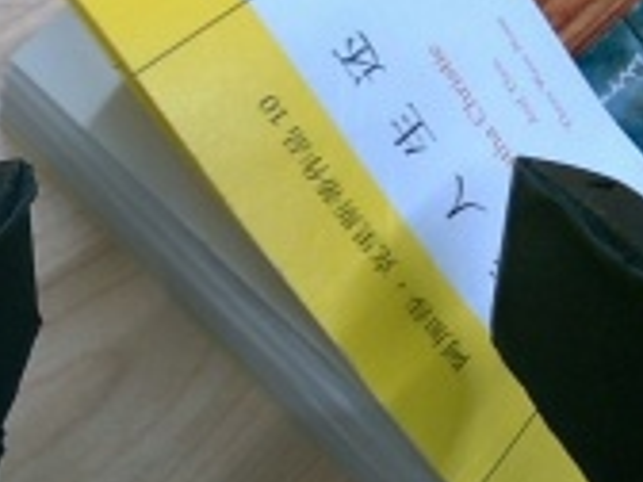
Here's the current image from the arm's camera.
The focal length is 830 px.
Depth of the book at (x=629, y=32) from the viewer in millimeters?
Close to 148 mm.
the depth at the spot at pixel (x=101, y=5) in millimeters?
Roughly 98 mm from the viewpoint.
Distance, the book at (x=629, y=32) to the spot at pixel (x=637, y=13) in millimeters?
The distance is about 5 mm.
